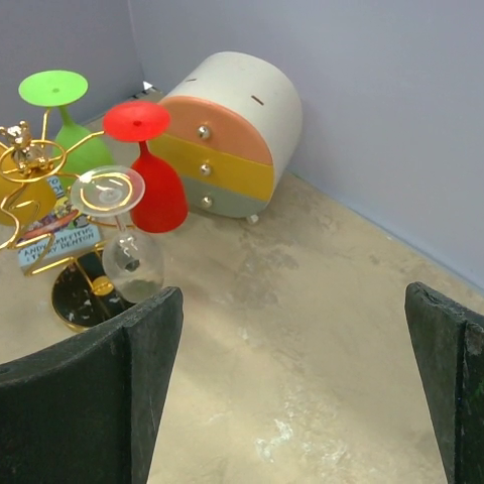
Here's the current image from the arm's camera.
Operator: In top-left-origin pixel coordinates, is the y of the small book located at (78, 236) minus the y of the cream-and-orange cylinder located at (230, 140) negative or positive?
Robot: positive
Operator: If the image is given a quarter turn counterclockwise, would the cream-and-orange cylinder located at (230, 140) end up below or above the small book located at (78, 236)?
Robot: above
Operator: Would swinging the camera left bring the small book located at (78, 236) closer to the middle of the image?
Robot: yes
